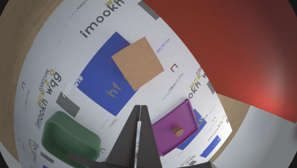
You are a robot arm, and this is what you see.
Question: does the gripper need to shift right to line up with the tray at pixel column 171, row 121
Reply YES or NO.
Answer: YES

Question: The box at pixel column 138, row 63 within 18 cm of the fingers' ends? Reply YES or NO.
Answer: YES

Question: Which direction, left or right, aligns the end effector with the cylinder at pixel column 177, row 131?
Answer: right

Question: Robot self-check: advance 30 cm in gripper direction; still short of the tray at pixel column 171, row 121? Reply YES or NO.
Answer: NO

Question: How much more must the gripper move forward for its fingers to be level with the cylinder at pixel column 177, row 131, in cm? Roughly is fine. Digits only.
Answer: 9

